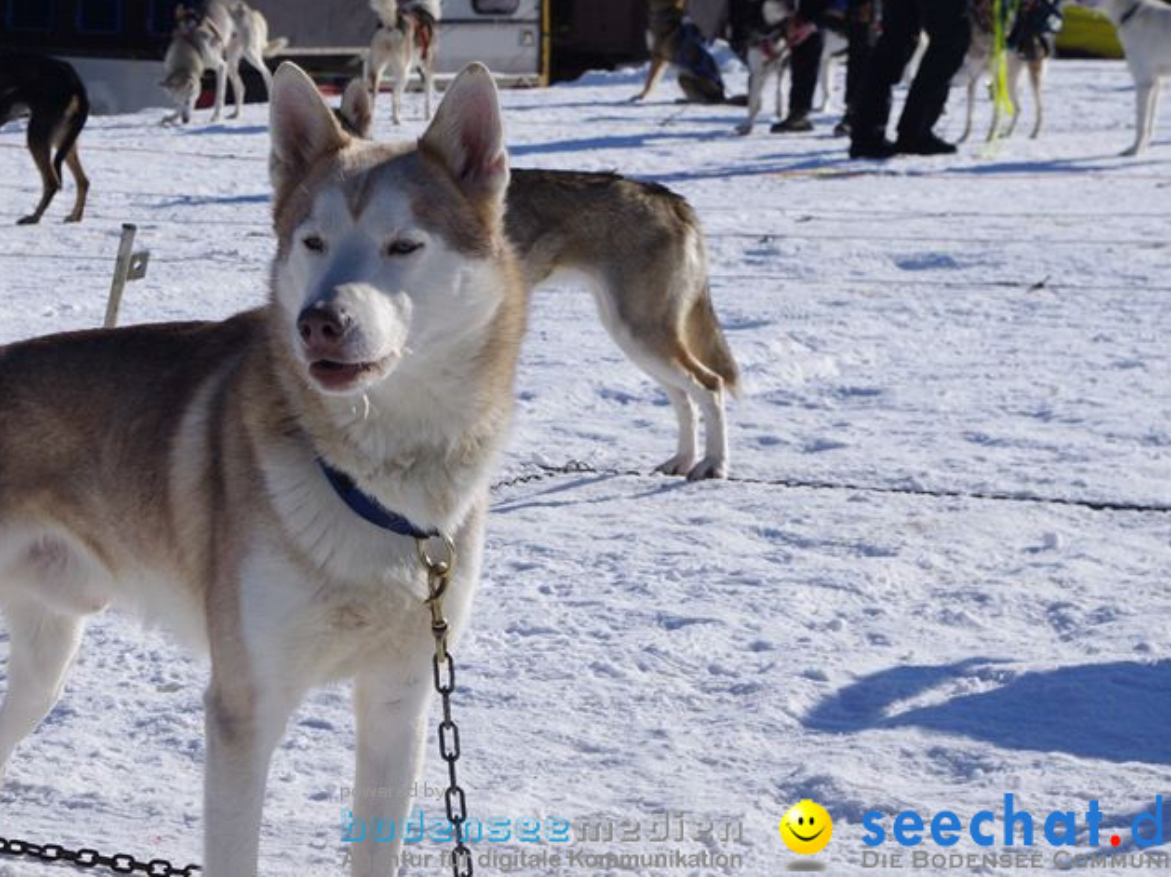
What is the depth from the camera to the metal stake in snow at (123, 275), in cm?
559.0
